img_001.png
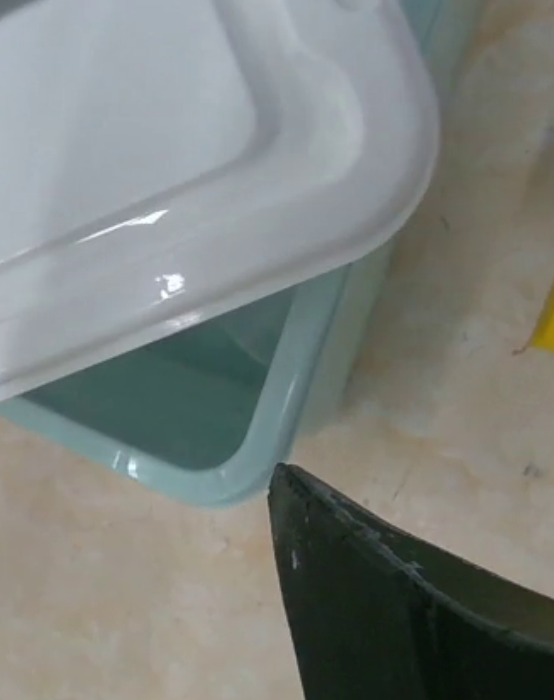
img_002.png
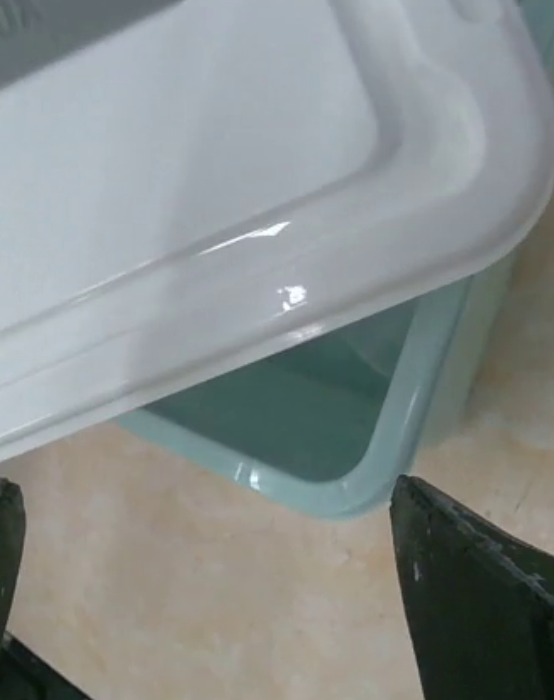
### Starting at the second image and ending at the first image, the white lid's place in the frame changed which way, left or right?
left

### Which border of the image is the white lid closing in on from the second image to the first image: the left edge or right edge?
left edge

